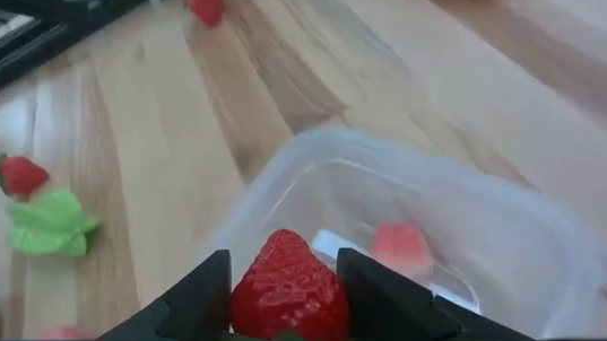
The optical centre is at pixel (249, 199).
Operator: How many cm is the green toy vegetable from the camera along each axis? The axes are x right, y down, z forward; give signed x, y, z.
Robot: (-12.8, 1.7, 23.6)
